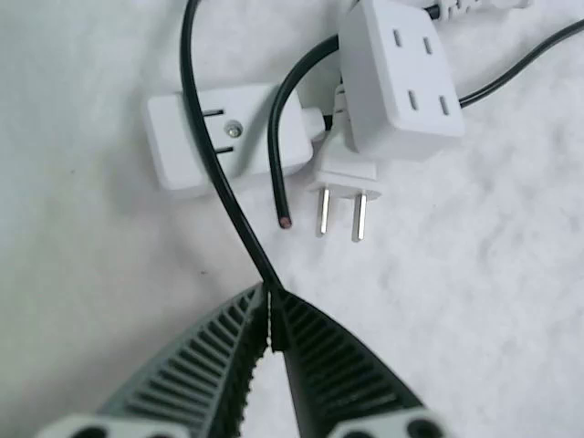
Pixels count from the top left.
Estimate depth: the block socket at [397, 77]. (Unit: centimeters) The depth is 11.8 cm.
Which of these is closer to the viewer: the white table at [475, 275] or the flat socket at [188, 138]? the flat socket
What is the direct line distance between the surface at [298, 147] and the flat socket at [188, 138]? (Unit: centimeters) Looks like 3.3 cm.
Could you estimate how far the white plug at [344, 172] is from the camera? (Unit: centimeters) The camera is 12.8 cm from the white plug at [344, 172].
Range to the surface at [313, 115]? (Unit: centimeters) Depth: 13.4 cm.
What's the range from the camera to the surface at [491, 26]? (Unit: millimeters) Approximately 155 mm.
